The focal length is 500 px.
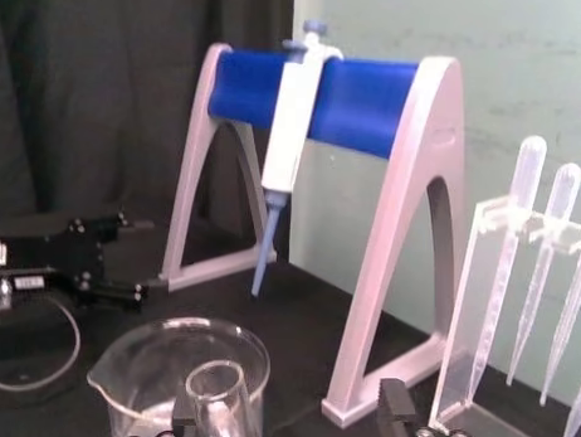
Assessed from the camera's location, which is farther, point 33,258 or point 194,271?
point 194,271

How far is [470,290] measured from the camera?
1.152 ft

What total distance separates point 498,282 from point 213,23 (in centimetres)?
69.4

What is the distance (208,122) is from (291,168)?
0.173 meters

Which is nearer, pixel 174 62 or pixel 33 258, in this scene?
pixel 33 258

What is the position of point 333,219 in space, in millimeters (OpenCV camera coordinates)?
(86, 4, 1013)

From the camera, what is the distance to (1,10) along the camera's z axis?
2.231ft

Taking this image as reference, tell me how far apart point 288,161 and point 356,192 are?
1.816ft

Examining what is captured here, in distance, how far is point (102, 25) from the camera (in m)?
0.766

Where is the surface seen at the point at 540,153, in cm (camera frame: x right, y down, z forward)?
(15.0, -3.9, 31.2)

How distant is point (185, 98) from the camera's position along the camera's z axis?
2.879 ft

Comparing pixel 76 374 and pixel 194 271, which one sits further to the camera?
pixel 194 271

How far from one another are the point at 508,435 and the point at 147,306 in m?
0.371

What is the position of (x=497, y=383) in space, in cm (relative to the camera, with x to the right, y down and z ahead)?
(19.1, 15.3, 46.3)

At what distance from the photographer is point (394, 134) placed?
1.205 feet

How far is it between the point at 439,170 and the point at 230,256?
0.348 meters

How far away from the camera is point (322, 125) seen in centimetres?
41.9

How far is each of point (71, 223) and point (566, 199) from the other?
15.03 inches

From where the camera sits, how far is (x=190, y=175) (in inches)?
21.90

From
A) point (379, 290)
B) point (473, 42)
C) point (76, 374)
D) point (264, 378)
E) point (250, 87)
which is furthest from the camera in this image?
point (473, 42)

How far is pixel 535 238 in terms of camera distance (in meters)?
0.310

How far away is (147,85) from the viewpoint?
834 mm

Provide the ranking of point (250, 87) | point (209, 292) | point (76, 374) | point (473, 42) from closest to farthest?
point (76, 374)
point (250, 87)
point (209, 292)
point (473, 42)
